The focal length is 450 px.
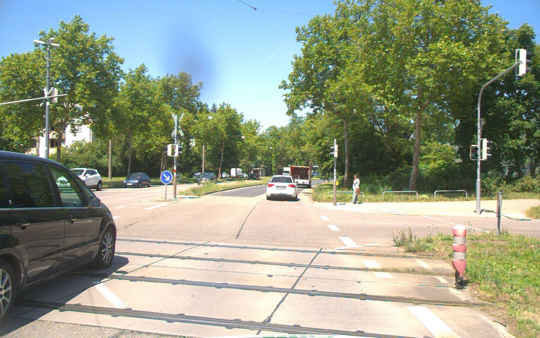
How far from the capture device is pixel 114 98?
42564 mm

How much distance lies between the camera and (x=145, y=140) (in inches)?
2557

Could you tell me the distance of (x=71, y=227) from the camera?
19.5ft

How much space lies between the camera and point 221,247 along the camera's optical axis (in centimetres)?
919

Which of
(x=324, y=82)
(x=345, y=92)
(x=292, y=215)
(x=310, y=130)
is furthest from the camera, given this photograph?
(x=310, y=130)

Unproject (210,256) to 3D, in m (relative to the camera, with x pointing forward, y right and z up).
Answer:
(8.39, -1.18, -1.59)

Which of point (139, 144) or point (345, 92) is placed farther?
point (139, 144)

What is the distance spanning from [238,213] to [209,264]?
937cm

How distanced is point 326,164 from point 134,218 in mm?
39963

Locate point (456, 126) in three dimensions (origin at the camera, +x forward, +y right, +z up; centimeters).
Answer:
(3007, 1202, 249)

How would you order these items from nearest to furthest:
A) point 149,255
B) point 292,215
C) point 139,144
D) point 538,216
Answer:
point 149,255 → point 292,215 → point 538,216 → point 139,144

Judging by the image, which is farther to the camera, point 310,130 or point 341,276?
point 310,130

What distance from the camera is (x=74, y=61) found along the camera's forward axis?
41.3m

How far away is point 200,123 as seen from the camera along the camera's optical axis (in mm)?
66319

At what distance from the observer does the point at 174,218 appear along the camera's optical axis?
14.5 metres

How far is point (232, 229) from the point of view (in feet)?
40.1

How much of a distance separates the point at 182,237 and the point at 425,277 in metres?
5.72

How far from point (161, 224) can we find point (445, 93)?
1875 centimetres

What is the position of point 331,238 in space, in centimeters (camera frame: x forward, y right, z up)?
(1087, 136, -165)

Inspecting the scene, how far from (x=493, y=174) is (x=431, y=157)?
33.5 feet

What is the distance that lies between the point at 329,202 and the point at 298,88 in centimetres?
1325

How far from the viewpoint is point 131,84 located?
50136 mm

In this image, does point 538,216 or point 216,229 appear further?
point 538,216
